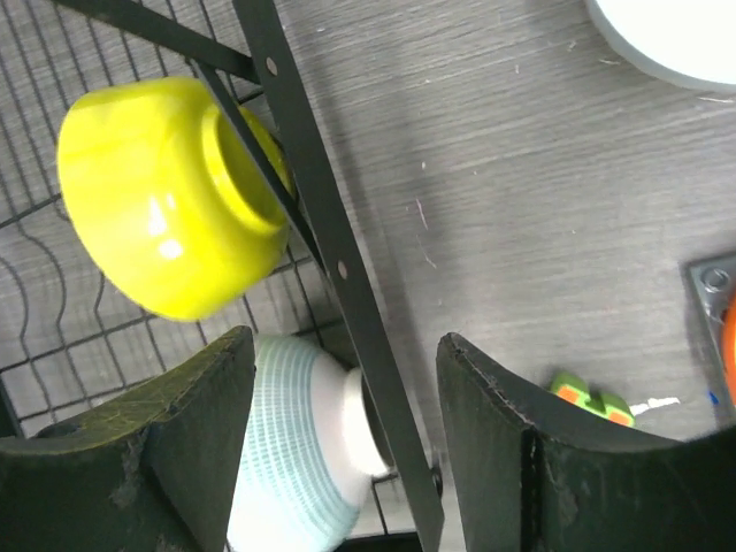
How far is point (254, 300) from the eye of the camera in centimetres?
30.0

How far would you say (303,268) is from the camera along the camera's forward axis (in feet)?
0.95

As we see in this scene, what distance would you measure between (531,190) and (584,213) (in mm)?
27

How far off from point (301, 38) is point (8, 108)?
217 millimetres

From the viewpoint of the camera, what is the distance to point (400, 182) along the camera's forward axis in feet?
0.87

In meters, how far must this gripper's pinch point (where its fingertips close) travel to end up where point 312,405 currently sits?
0.09

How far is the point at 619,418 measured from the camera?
9.33 inches

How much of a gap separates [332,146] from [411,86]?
52 mm

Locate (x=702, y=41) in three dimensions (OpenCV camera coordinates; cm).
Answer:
(11.0, -7.7, 16.6)

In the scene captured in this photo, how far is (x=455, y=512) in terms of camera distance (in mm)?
285

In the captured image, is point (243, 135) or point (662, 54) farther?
point (243, 135)

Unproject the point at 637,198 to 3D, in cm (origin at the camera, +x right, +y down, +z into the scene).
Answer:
(12.7, -3.6, 23.7)

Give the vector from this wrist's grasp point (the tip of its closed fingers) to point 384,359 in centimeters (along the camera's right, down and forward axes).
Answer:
(1.5, 2.0, 8.8)

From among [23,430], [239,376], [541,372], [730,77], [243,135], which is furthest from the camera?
[23,430]

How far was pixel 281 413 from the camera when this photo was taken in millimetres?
216

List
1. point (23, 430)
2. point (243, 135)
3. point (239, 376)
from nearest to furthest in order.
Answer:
point (239, 376), point (243, 135), point (23, 430)

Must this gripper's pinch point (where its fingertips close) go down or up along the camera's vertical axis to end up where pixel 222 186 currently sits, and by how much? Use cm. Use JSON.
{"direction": "up", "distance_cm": 5.7}

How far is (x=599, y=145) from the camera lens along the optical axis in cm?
23.8

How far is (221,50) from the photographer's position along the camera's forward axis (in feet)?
0.67

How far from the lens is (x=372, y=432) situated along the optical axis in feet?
0.75

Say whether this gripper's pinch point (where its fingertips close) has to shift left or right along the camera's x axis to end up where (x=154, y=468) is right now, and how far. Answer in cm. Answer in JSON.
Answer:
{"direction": "left", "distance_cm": 2.5}

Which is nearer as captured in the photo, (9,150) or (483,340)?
(483,340)

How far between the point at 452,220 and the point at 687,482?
0.733 feet

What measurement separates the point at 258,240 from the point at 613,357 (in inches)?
7.20

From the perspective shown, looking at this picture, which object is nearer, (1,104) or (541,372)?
(541,372)

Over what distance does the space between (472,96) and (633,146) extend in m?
0.08

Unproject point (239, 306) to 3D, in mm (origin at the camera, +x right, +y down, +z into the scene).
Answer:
(-79, 19, 304)
